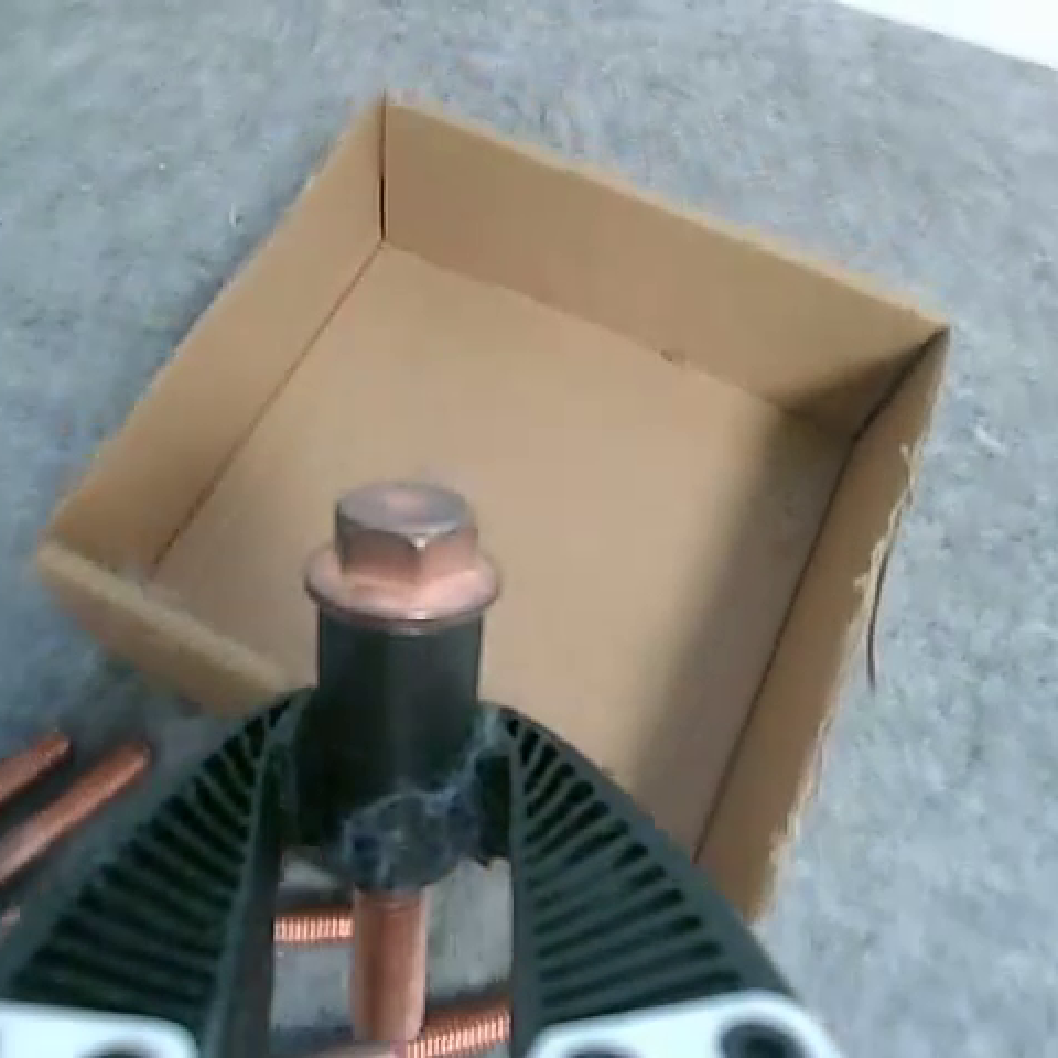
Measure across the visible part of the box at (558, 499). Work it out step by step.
Physical span ≈ 15.8 cm
Opposite edges: (175, 354), (867, 617)
Span in pixels = √((867 - 175)² + (617 - 354)²) = 740 px
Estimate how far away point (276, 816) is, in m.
0.11
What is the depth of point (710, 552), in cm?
26.1
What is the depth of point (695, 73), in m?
0.34
